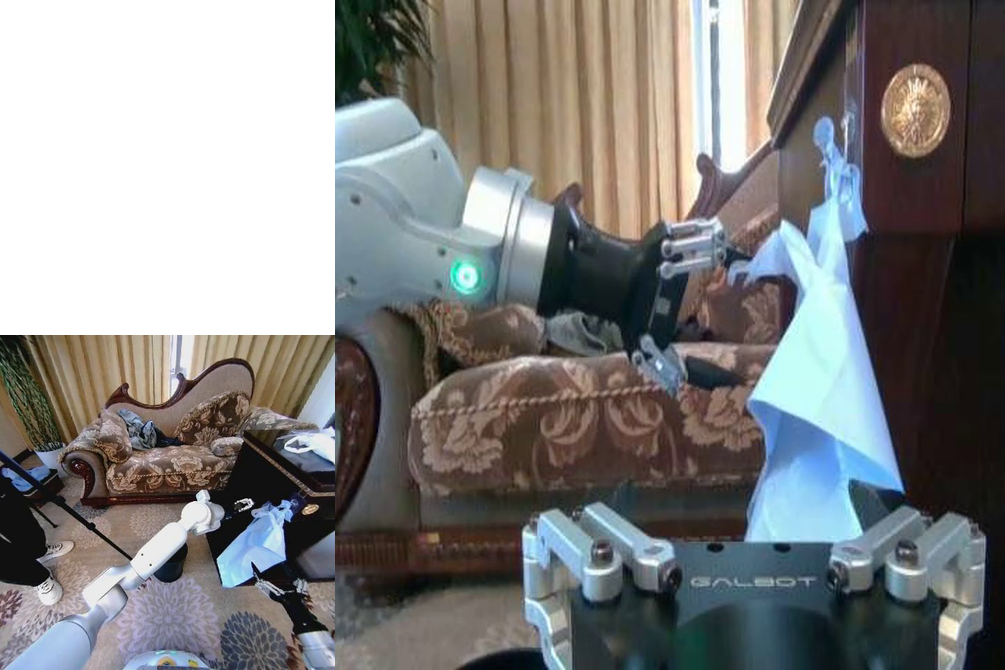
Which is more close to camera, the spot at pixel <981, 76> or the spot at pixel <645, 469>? The spot at pixel <981, 76>.
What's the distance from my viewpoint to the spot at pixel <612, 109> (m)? 2.530 meters.
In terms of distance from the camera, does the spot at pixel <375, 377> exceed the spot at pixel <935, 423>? Yep.
